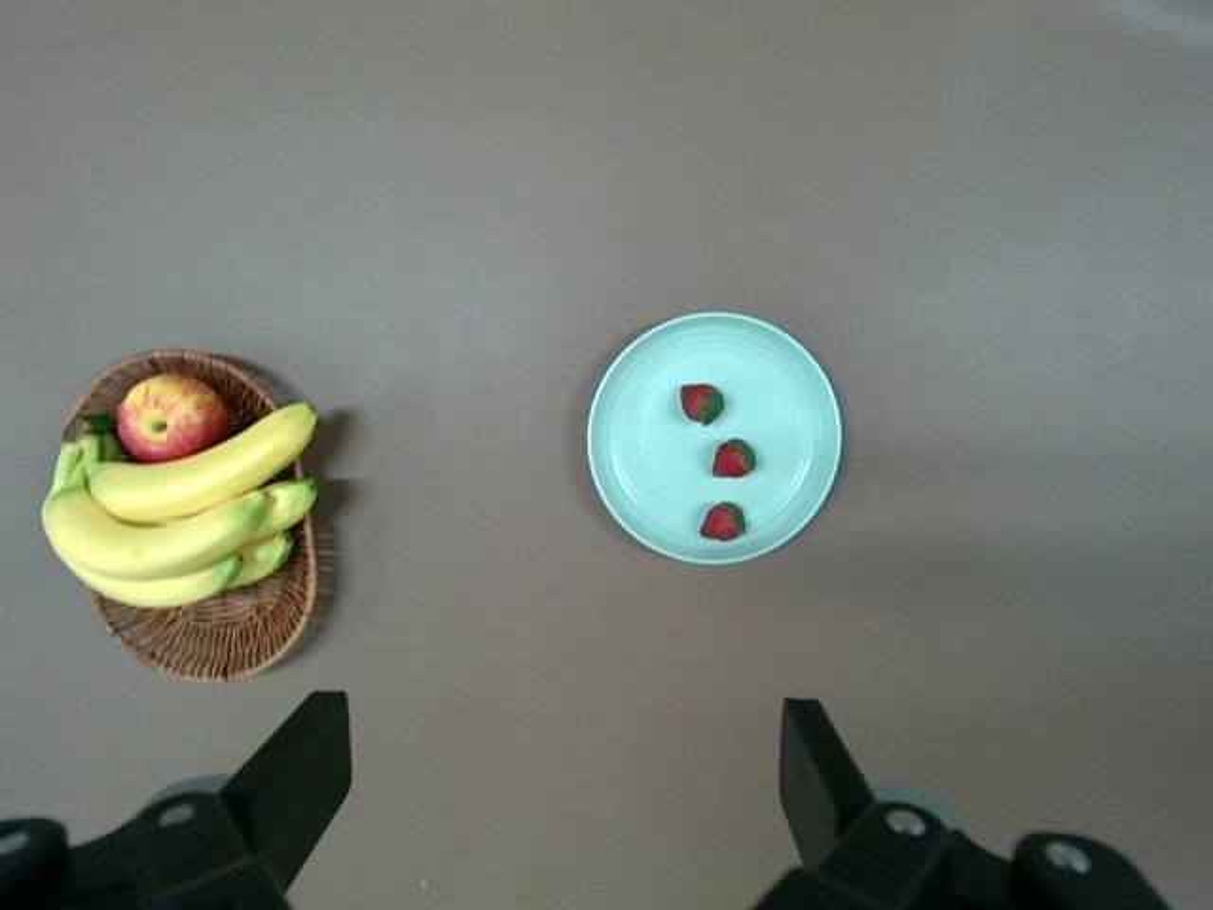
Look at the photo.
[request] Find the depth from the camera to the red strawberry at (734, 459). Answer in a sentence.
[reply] The estimated depth of the red strawberry at (734, 459) from the camera is 58.6 cm.
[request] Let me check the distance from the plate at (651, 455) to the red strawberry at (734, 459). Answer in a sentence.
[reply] Taking depth into account, the plate at (651, 455) and the red strawberry at (734, 459) are 6.8 cm apart.
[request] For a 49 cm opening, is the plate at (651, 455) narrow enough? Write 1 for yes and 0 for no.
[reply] 1
